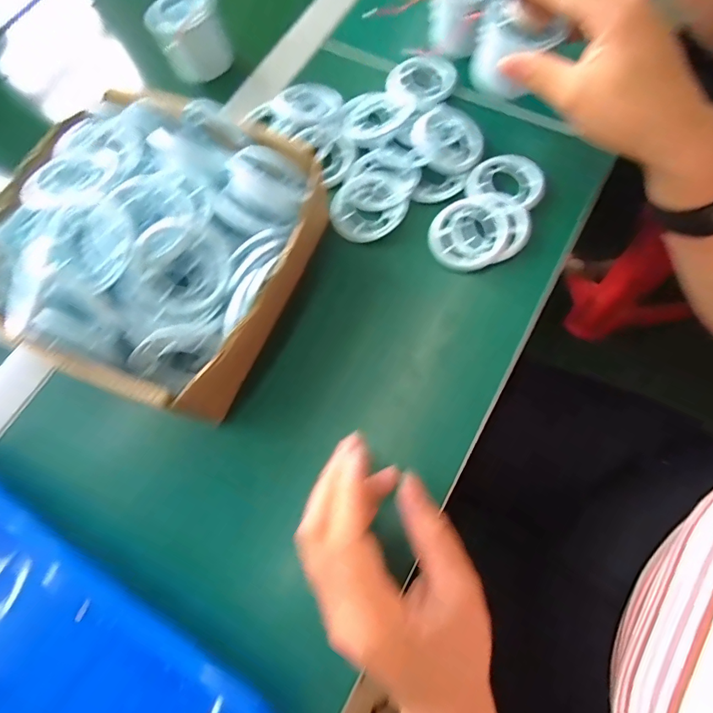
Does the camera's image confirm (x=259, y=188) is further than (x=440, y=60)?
No

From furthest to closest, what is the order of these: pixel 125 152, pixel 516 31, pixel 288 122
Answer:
pixel 288 122
pixel 125 152
pixel 516 31

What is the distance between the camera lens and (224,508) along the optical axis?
31.1 cm

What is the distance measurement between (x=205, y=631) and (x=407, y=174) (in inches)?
13.45

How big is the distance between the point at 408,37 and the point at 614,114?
0.772 feet

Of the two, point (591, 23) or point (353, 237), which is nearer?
point (591, 23)

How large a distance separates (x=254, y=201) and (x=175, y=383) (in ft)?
0.433

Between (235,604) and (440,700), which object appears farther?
(235,604)

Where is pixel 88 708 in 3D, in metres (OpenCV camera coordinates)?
(-0.171, 0.225, 0.294)

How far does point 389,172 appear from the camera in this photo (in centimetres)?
34.7

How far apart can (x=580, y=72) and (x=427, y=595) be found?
12.19 inches

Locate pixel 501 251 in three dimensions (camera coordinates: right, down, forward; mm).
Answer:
(112, -81, 319)

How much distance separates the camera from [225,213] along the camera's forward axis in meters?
0.286

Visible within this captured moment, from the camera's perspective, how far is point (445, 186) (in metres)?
0.346

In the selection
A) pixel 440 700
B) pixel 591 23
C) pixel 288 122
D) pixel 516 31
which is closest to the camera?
pixel 440 700

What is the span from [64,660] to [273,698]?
161mm

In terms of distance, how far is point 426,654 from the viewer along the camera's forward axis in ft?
0.676

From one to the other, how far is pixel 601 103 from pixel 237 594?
0.375 meters

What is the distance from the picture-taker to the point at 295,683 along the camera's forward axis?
0.249 m

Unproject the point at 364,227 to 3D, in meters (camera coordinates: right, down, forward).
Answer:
(0.007, -0.104, 0.337)

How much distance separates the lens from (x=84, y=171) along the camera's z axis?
0.291 metres

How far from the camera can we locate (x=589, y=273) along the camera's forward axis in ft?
2.957

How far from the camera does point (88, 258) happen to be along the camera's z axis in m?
0.273
